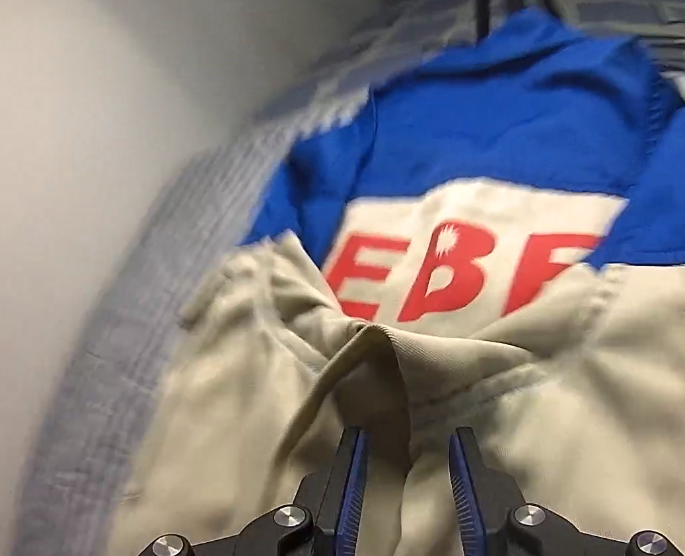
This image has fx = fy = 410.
- Estimate how far from the lens the spot at pixel (257, 394) is.
- About 180 mm
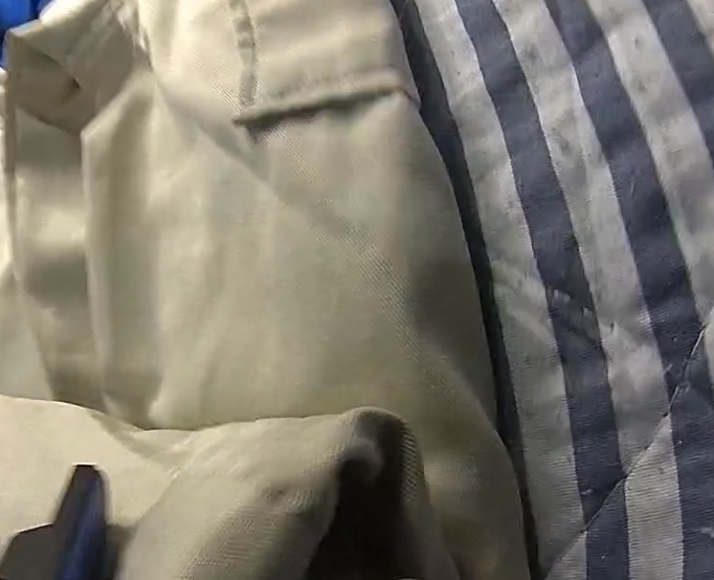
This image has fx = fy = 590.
- Estimate how far from the lens the spot at pixel (206, 147) is.
- About 167 mm
